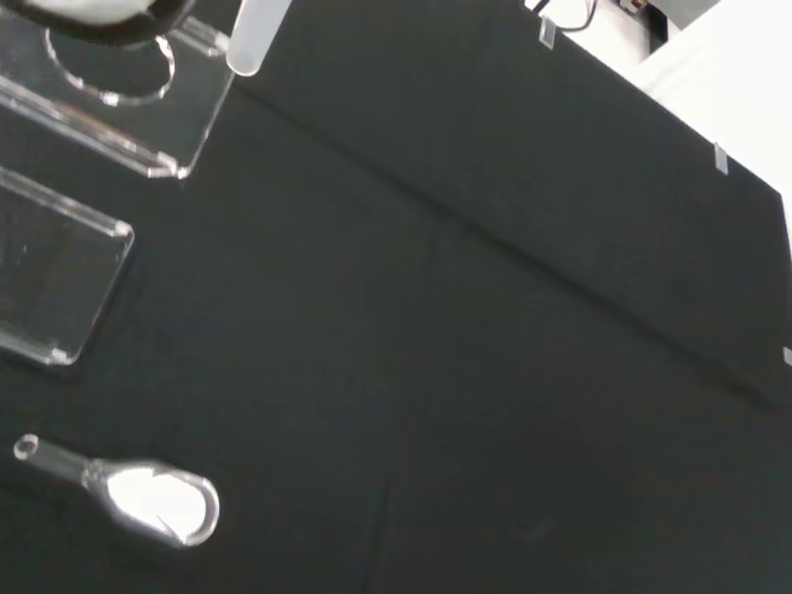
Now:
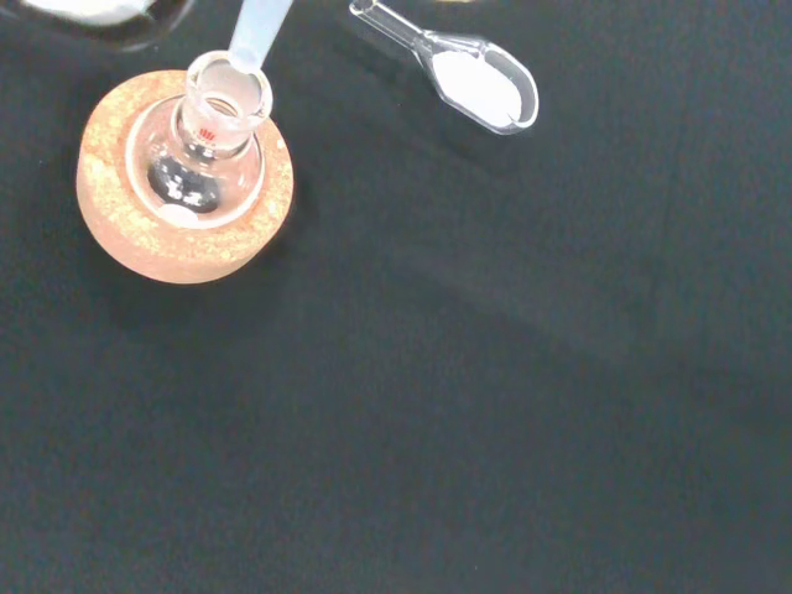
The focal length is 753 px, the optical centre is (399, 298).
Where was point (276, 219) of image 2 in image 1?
out of view
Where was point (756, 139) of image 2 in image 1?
[463, 488]
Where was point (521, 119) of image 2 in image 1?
[202, 528]
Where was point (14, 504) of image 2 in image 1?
out of view
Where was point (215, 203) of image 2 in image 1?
out of view
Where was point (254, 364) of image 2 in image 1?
out of view
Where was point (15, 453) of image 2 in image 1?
out of view
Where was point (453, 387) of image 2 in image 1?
out of view
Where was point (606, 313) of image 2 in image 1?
out of view
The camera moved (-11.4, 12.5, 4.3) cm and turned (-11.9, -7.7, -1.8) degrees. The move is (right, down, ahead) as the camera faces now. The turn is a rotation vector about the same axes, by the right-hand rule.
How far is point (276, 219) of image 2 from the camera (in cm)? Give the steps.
Match in image 1: out of view, so can't triangulate
Depth ~ 29.5 cm
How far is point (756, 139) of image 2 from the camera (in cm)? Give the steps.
Match in image 1: (463, 488)
Lens distortion: small
Corrected for the turn = (463, 488) rotated by (11.9, 7.7, 1.8) degrees = (560, 333)
Shift in x = 560 - 756 = -196 px
Pixels from centre = 560 - 399 = 161 px
Depth = (focal length * move right - pixels from centre * move ahead) / shift = (753 * (-11.4) - 161 * 4.3) / (-196) = (-8584.2 - 692.3) / (-196) = -9276.5 / (-196) = 47.3 cm
